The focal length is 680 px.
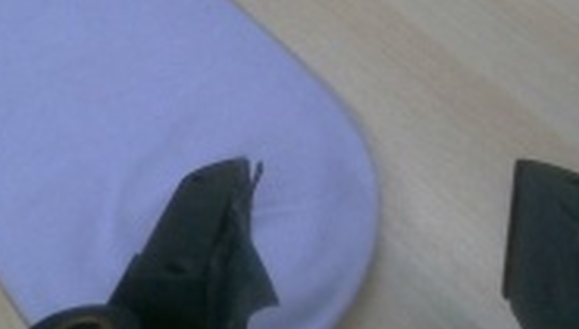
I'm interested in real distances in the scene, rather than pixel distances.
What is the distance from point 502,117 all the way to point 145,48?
0.094 metres

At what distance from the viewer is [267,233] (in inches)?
5.83

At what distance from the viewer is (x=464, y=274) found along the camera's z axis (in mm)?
138

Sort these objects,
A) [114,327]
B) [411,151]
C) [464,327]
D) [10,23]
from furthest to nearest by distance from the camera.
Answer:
1. [10,23]
2. [411,151]
3. [464,327]
4. [114,327]

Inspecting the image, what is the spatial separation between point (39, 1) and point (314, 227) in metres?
0.110

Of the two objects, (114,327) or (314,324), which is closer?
(114,327)

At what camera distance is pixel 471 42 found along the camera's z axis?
0.166 metres

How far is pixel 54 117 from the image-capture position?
0.578 ft

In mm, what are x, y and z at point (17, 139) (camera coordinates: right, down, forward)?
(-69, -6, 175)

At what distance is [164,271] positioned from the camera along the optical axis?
7.3 cm

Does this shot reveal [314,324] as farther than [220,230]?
Yes

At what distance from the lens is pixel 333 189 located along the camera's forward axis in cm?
15.2

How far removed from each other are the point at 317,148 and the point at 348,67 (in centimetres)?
2.4

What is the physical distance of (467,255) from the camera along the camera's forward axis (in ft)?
0.460

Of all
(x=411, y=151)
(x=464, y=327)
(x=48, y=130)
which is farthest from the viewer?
(x=48, y=130)

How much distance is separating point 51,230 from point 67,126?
29 millimetres

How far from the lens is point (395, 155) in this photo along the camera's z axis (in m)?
0.155

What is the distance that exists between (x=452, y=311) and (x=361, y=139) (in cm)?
4.5

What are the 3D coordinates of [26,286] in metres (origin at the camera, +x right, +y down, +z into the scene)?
(-0.058, 0.027, 0.153)

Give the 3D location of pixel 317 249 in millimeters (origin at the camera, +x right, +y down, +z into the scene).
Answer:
(6, 18, 145)

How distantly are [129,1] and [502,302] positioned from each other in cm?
12.7

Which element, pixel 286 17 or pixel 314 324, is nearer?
pixel 314 324

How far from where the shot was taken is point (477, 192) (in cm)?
14.6
